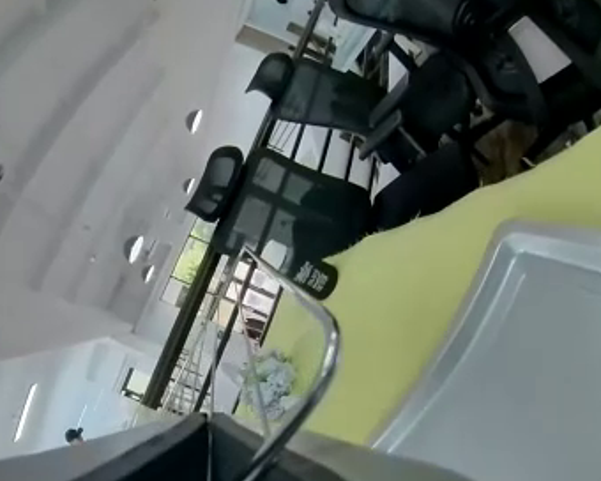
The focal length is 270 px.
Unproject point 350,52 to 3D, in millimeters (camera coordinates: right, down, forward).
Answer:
(367, -1141, 1584)

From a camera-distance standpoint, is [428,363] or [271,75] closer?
[428,363]

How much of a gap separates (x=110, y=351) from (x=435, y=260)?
562.9cm

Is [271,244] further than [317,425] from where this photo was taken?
Yes

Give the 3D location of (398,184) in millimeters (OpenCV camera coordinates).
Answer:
(394, -223, 1122)

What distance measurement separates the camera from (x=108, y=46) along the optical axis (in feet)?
9.425

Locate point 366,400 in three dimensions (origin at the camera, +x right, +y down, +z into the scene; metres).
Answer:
(0.101, 0.208, 0.335)

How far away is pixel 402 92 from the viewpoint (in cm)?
90.9

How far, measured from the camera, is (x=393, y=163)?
3.683 ft

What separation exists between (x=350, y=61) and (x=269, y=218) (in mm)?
1248

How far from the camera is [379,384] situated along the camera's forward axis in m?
0.336

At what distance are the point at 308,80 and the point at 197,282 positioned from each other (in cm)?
112.2

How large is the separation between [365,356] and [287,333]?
11.81 inches

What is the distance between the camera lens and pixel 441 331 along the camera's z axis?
304mm

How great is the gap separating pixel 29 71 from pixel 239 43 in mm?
4311

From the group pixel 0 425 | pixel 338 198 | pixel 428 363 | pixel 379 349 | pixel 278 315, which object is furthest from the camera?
pixel 0 425

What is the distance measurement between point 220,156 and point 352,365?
971 mm

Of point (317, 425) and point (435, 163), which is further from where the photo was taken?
point (435, 163)

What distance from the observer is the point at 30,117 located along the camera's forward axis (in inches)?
77.80

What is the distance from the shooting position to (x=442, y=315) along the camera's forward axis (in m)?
0.315

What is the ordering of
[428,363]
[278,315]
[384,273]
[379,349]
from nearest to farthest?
[428,363]
[379,349]
[384,273]
[278,315]

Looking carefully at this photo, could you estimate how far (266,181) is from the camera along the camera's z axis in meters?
1.136

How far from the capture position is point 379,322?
40.7 centimetres
